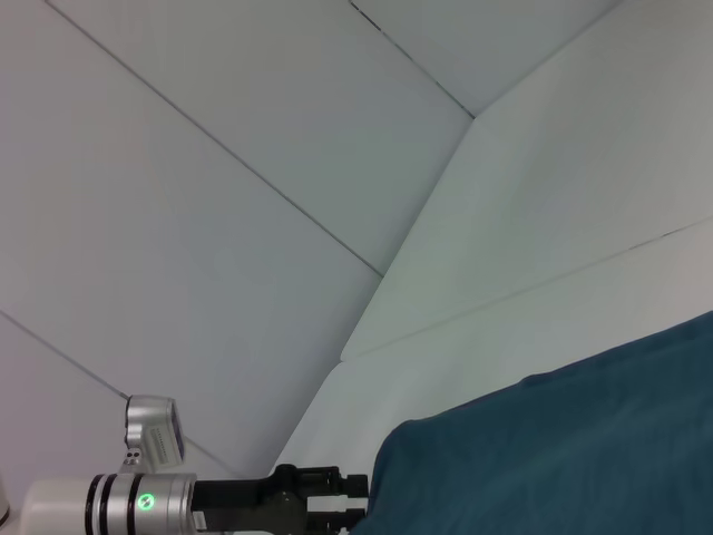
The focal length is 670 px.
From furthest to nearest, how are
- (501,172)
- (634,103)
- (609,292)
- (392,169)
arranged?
1. (392,169)
2. (501,172)
3. (634,103)
4. (609,292)

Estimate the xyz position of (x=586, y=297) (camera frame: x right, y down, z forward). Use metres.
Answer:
(0.189, 0.022, 0.571)

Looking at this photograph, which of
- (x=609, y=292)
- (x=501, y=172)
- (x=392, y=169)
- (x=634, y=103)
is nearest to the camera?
(x=609, y=292)

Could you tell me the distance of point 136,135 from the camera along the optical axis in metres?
1.009

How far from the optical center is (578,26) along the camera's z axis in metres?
1.089

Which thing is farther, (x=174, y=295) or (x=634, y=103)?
(x=174, y=295)

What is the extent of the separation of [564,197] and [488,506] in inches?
15.33

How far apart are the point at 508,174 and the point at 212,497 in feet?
2.025

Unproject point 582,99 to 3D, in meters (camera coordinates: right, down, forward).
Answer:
(0.290, -0.226, 0.899)

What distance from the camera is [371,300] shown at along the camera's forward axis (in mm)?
1090

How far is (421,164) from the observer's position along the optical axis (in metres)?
1.240

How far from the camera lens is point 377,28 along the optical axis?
1.253 metres

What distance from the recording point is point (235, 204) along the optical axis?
105.8 cm

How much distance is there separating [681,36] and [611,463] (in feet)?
1.871

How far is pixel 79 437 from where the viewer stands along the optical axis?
0.899 m

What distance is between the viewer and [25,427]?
2.864 ft

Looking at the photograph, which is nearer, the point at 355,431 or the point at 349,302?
the point at 355,431

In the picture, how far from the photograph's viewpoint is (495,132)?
1.148 m

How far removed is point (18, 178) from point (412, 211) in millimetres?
624

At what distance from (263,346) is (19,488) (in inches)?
14.44

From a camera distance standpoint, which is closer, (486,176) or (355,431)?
(355,431)

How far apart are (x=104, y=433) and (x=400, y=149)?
67.8 cm

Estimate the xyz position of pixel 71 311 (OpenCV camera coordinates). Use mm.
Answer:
(-395, 56, 925)
